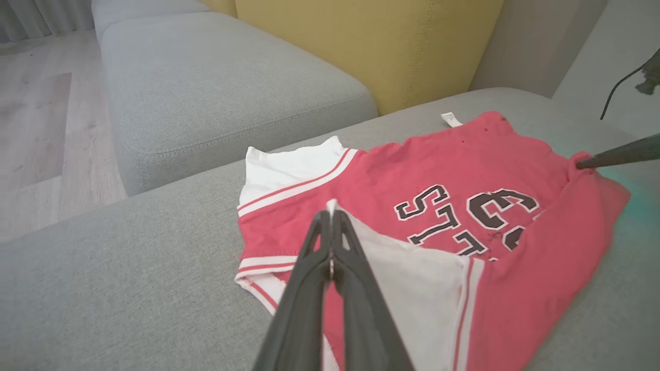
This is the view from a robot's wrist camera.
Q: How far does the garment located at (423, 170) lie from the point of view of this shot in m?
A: roughly 0.306 meters
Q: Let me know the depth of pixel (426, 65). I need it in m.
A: roughly 0.582 meters
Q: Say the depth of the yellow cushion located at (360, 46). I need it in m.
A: roughly 0.656 meters
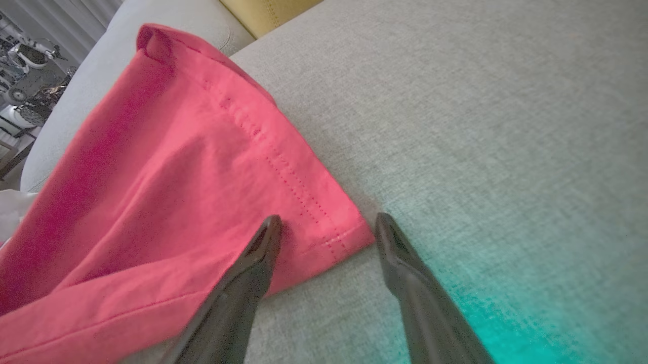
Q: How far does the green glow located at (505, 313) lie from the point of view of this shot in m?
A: roughly 0.075 meters
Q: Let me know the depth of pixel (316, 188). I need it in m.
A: roughly 0.108 meters
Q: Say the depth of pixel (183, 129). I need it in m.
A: roughly 0.127 meters
